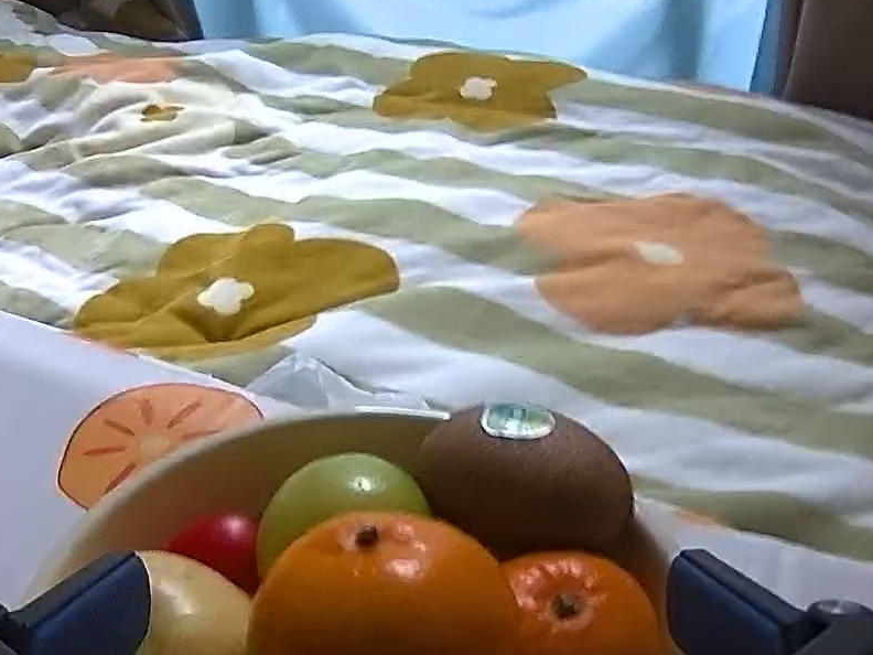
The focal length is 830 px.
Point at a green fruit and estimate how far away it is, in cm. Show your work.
Pixel: (337, 484)
Edge pixels: (259, 530), (408, 473)
Span in pixels = √((408 − 259)² + (530 − 473)²) = 160 px
Physical span ≈ 4.7 cm
Depth = focal length × physical span / span in pixels = 830 × 4.7 / 160 = 24.4 cm
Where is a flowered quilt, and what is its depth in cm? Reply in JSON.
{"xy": [816, 340], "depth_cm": 66.1}
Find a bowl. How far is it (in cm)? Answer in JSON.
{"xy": [234, 469], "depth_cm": 27.3}
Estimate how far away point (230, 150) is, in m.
1.017
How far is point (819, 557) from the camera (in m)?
0.266
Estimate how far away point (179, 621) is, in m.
0.178
